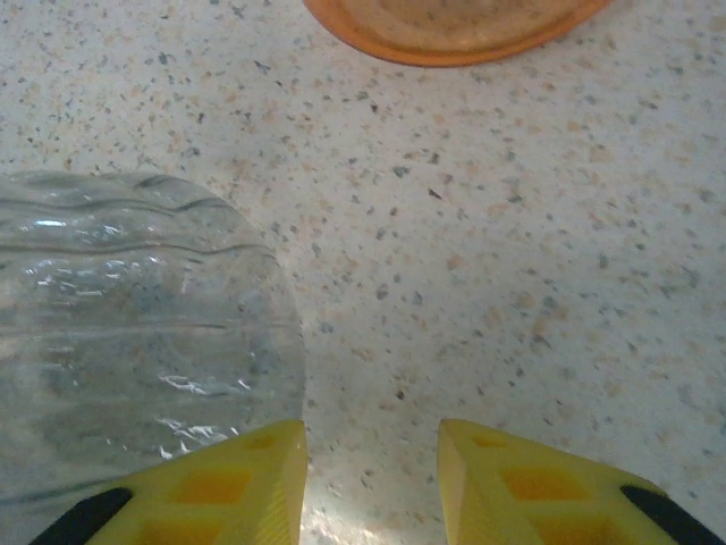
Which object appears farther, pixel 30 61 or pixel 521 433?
pixel 30 61

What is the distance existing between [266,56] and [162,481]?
12.7cm

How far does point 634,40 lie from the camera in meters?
0.11

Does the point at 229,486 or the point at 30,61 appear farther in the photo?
the point at 30,61

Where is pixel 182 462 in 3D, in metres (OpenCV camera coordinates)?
(-0.030, 0.030, 0.071)

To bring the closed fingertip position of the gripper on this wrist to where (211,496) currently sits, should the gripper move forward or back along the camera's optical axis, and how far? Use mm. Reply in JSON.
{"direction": "back", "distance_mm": 21}

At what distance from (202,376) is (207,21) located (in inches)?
4.69

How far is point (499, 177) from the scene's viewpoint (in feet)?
0.38

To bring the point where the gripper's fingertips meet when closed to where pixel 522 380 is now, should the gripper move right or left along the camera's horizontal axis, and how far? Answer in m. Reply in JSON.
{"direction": "right", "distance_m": 0.037}

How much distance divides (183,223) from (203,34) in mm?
66

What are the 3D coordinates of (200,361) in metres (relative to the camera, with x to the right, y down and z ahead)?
(-0.050, 0.026, 0.136)

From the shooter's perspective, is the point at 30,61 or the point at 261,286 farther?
the point at 30,61

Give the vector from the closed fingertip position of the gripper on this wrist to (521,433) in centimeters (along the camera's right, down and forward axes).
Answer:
(3.7, 0.3, 1.5)

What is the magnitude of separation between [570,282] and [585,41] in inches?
2.48

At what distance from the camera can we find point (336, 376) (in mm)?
123

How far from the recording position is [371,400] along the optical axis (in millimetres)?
119

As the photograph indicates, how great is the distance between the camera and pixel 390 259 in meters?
0.12

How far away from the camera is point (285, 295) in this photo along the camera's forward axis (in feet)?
0.43

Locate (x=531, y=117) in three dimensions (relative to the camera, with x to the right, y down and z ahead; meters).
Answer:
(0.044, -0.042, 0.116)

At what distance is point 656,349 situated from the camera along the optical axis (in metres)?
0.10

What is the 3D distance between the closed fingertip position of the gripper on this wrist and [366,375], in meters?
0.03

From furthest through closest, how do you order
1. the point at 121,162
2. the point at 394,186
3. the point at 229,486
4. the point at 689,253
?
the point at 121,162 → the point at 394,186 → the point at 689,253 → the point at 229,486

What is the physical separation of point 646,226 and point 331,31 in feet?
0.31

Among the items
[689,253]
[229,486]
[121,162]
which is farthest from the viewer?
[121,162]

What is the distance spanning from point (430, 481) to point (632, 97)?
10.9cm

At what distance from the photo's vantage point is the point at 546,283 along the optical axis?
4.34 inches

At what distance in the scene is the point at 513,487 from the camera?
2.78 inches
